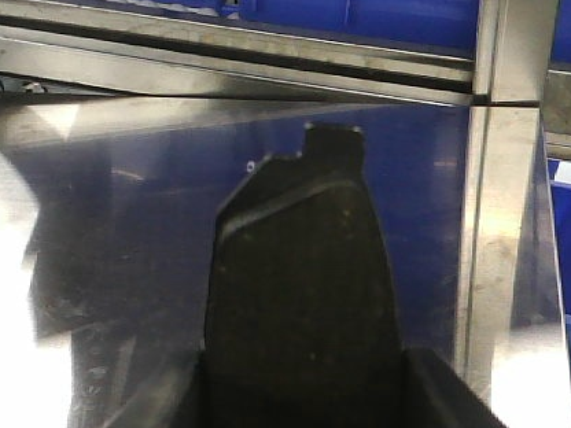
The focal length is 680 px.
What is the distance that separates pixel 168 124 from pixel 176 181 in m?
0.107

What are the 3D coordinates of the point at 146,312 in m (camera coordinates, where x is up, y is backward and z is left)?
(-0.066, -0.458, 0.094)

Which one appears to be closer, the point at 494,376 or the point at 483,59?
the point at 494,376

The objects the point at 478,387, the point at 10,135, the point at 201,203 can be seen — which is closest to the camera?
the point at 478,387

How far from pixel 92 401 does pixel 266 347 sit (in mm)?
327

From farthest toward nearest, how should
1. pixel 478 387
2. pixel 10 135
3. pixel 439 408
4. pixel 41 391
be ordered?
pixel 10 135 → pixel 41 391 → pixel 478 387 → pixel 439 408

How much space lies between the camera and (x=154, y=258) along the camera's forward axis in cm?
50.2

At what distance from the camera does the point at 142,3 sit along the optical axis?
0.790 meters

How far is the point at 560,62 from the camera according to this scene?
69.4cm

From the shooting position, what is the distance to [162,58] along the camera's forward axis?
707 mm

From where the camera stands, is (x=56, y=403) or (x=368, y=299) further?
(x=56, y=403)

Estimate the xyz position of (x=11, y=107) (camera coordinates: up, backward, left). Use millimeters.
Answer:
(111, -723, 286)

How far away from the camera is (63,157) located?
24.93 inches

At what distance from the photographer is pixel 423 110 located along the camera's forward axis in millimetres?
654

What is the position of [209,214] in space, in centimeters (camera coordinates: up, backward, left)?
(-0.1, -54.1, 6.1)

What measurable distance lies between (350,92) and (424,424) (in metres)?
0.611

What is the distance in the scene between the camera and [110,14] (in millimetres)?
718

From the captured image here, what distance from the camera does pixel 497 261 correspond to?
1.530 ft

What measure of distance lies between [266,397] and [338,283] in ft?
0.073

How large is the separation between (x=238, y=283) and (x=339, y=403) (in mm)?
26

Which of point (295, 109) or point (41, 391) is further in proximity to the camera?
point (295, 109)

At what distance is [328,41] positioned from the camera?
69.8 centimetres

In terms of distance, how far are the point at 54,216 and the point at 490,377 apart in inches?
14.27
